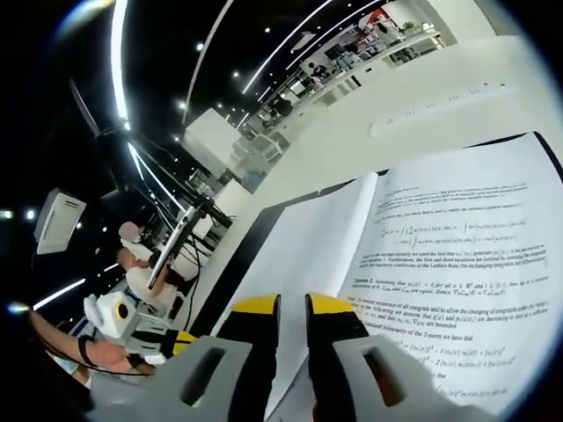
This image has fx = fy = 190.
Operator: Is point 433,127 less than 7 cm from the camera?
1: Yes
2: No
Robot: 2
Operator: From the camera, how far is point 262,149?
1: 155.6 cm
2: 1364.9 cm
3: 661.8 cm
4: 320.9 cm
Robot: 4
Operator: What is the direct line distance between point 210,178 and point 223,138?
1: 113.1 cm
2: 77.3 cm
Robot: 1
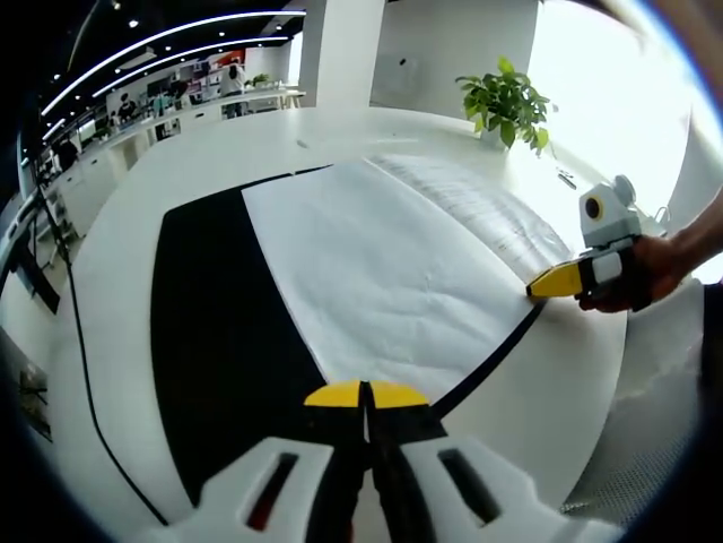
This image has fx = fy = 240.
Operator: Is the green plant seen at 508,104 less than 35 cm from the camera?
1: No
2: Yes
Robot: 1
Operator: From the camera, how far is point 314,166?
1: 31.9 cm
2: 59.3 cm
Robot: 1
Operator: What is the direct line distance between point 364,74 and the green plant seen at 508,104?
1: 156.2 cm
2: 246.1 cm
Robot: 2
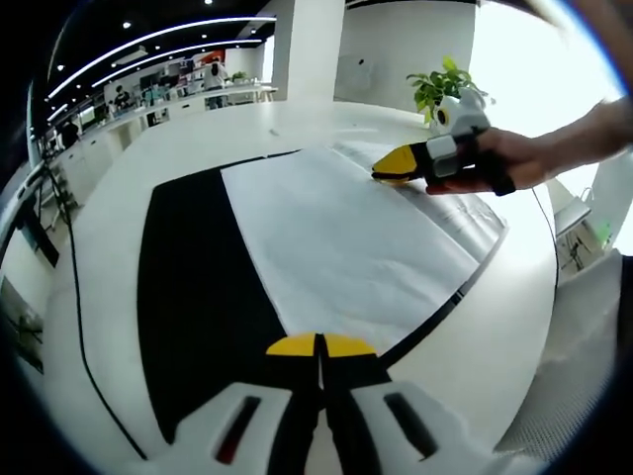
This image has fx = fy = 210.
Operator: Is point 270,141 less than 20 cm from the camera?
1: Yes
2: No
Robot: 2
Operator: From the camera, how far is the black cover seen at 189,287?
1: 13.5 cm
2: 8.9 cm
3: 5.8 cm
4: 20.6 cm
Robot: 1
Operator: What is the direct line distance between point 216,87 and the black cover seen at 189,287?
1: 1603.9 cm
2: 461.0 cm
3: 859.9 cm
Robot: 2
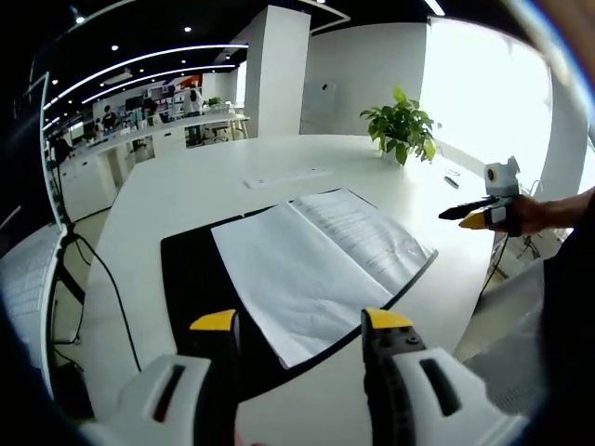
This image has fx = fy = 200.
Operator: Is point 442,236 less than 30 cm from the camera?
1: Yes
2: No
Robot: 2
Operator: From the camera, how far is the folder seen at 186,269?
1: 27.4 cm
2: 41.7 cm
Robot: 1
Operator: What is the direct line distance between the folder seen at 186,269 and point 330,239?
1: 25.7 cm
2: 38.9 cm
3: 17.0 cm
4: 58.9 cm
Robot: 1
